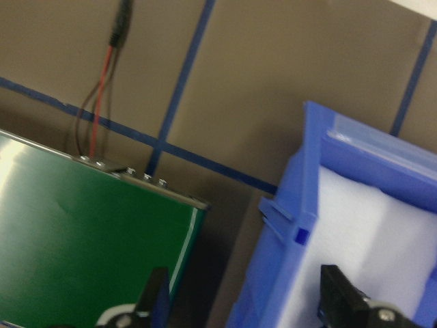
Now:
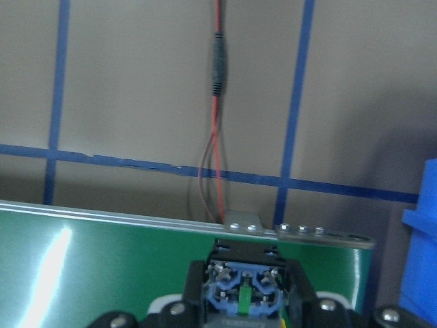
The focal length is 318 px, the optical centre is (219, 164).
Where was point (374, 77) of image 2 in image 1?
[262, 71]
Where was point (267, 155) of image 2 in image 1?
[150, 115]
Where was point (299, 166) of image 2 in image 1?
[176, 133]
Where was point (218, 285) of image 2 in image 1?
moved
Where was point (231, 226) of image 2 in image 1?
[81, 157]
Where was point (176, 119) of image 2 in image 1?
[74, 59]
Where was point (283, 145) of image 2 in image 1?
[166, 110]
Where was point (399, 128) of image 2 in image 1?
[274, 122]
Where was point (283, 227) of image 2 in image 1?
[129, 171]
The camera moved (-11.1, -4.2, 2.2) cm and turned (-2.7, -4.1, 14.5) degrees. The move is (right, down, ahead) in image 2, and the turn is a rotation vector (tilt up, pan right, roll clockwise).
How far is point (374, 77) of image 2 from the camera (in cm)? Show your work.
Match in image 1: (262, 71)
Lens distortion: small
Corrected for the turn = (262, 71) rotated by (2.7, 4.1, -14.5) degrees = (259, 43)
Disparity in x = 259 - 374 = -115 px
Pixels from centre = 259 - 219 = 40 px
Depth = (focal length · move right - pixels from centre · move ahead) / disparity = (318 · (-11.1) - 40 · 2.2) / (-115) = (-3529.8 - 88) / (-115) = -3617.8 / (-115) = 31.5 cm
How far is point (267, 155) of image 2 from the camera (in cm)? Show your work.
Match in image 1: (150, 115)
Lens distortion: small
Corrected for the turn = (150, 115) rotated by (2.7, 4.1, -14.5) degrees = (161, 116)
Disparity in x = 161 - 267 = -106 px
Pixels from centre = 161 - 219 = -58 px
Depth = (focal length · move right - pixels from centre · move ahead) / disparity = (318 · (-11.1) - (-58) · 2.2) / (-106) = (-3529.8 - (-127.6)) / (-106) = -3402.2 / (-106) = 32.1 cm
